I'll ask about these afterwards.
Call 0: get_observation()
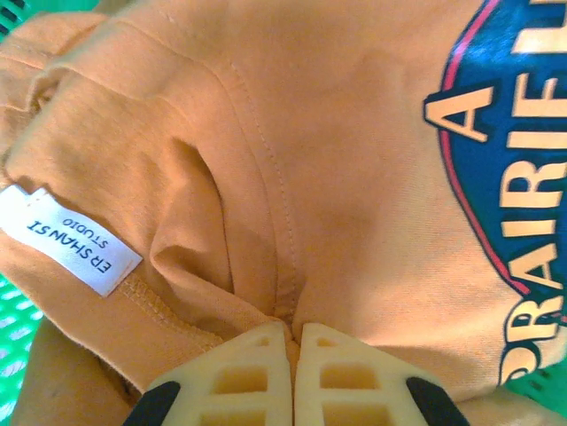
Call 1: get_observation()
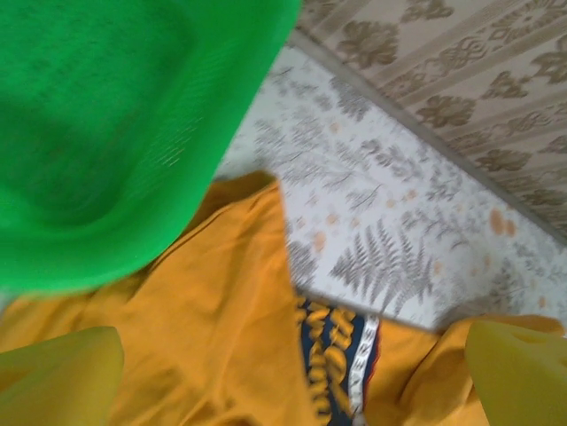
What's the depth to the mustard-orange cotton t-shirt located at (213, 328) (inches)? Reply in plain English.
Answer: The mustard-orange cotton t-shirt located at (213, 328) sits 9.0 inches from the camera.
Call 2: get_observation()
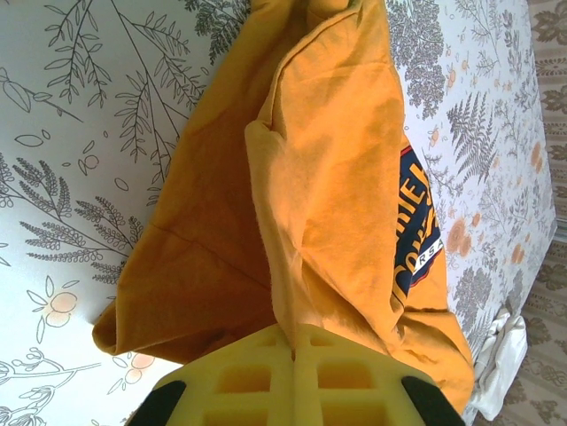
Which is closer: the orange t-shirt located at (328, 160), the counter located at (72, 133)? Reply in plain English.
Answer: Of the orange t-shirt located at (328, 160) and the counter located at (72, 133), the one in front from the camera's view is the counter.
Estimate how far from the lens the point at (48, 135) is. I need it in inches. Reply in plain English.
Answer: From the lens, the point at (48, 135) is about 5.6 inches away.
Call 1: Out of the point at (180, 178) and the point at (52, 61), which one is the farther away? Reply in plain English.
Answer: Between the point at (180, 178) and the point at (52, 61), the one lying at greater depth is the point at (52, 61).
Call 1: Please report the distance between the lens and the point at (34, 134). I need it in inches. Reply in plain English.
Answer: Along the camera's viewing axis, the point at (34, 134) is 8.4 inches out.
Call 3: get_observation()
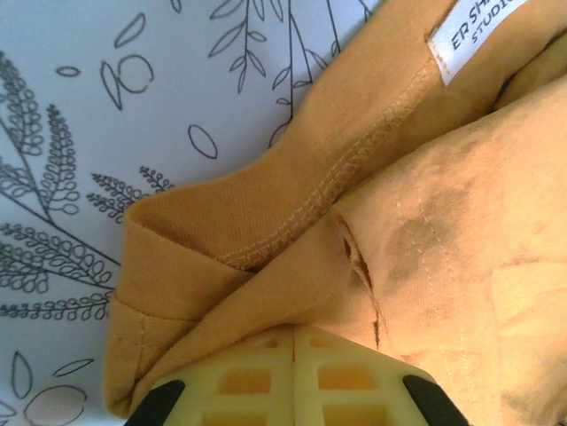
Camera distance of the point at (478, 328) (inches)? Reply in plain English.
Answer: The camera depth at the point at (478, 328) is 4.3 inches.
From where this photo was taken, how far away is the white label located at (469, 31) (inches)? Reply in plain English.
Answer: The white label located at (469, 31) has a depth from the camera of 3.4 inches.
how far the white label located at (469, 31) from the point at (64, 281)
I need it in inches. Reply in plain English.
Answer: The white label located at (469, 31) and the point at (64, 281) sit about 4.3 inches from each other.
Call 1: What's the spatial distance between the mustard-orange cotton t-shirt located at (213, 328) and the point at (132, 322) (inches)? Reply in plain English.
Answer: The direct distance between the mustard-orange cotton t-shirt located at (213, 328) and the point at (132, 322) works out to 2.0 inches.
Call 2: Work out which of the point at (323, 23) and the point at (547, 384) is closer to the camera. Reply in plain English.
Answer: Of the point at (323, 23) and the point at (547, 384), the lower depth value goes to the point at (323, 23).
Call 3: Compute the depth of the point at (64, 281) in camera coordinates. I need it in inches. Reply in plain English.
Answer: From the lens, the point at (64, 281) is about 2.5 inches away.
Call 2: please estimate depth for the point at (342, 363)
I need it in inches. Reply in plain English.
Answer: The z-distance from the camera to the point at (342, 363) is 2.8 inches.
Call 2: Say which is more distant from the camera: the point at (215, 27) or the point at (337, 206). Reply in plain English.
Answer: Of the point at (215, 27) and the point at (337, 206), the one farther from the camera is the point at (337, 206).
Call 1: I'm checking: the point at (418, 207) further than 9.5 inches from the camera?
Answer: yep
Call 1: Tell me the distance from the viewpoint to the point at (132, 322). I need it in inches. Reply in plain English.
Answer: The estimated depth of the point at (132, 322) from the camera is 8.2 inches.
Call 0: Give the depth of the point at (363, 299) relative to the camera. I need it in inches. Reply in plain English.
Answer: Along the camera's viewing axis, the point at (363, 299) is 4.4 inches out.
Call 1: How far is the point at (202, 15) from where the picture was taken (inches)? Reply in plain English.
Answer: The point at (202, 15) lies at roughly 10.4 inches from the camera.
